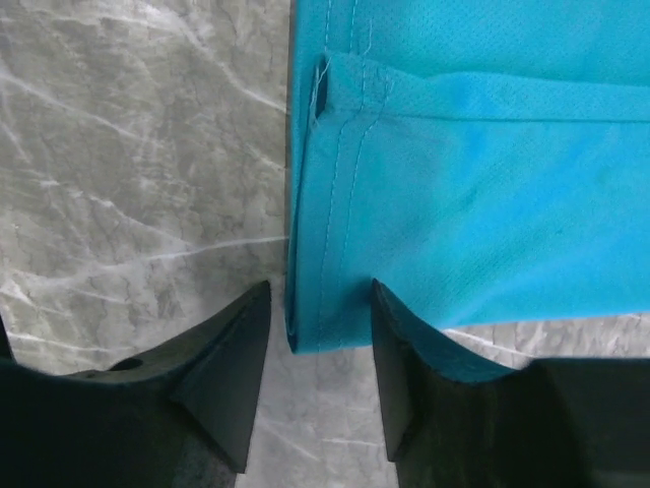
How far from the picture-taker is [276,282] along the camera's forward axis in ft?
0.50

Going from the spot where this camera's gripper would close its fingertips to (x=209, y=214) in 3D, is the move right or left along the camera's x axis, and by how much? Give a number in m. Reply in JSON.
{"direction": "left", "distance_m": 0.036}

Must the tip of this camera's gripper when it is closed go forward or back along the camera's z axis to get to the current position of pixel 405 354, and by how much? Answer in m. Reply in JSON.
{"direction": "back", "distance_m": 0.067}

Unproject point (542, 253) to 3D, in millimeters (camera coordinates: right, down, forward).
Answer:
(87, 5, 164)

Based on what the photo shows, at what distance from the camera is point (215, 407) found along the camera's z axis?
0.08 meters

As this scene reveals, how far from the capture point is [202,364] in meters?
0.08

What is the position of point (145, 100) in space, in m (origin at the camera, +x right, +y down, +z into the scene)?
(-0.055, -0.042, 0.117)

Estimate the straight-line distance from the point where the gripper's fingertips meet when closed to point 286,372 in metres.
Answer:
0.05

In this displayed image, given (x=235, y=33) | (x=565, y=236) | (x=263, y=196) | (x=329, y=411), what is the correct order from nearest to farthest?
(x=235, y=33) → (x=263, y=196) → (x=565, y=236) → (x=329, y=411)

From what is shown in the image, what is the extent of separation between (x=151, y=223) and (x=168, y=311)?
1.40 inches

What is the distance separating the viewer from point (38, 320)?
140 millimetres

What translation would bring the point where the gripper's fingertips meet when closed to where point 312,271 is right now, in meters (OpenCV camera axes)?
(-0.002, -0.008, -0.004)

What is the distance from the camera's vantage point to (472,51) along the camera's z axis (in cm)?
12.7

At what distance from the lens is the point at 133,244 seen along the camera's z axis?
0.14 metres

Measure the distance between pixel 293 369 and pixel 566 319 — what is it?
0.13 metres

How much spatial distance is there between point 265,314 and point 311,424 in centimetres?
8.0

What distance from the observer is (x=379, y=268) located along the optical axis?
5.90 inches

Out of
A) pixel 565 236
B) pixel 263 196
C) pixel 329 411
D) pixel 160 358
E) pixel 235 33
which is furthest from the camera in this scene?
pixel 329 411

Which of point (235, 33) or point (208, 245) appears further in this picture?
point (208, 245)

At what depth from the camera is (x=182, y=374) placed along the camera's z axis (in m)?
0.07

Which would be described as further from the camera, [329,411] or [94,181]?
[329,411]

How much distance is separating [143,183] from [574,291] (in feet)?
0.58

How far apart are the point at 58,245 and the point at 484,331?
17.4 centimetres

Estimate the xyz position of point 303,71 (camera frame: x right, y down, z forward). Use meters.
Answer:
(-0.009, -0.051, 0.119)

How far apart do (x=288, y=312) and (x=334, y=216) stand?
4.2 cm

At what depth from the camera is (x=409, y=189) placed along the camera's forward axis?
14.0cm
